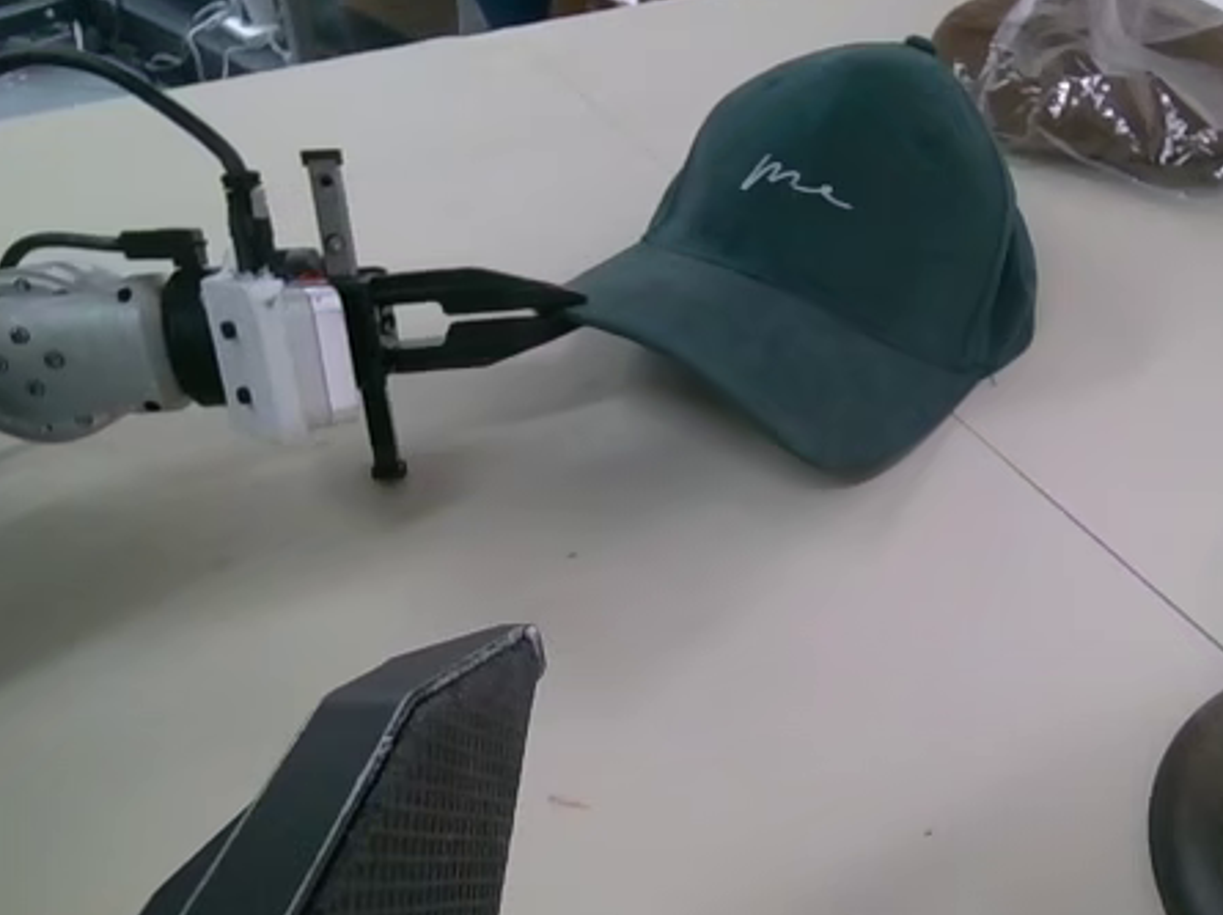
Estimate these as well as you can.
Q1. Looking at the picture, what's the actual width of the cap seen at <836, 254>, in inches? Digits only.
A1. 6.3

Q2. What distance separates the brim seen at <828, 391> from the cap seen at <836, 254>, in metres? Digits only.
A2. 0.058

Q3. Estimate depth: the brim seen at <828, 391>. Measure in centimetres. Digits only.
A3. 43.0

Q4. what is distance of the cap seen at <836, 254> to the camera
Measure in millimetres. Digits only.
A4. 439

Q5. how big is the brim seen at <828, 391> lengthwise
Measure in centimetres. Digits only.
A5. 15.2

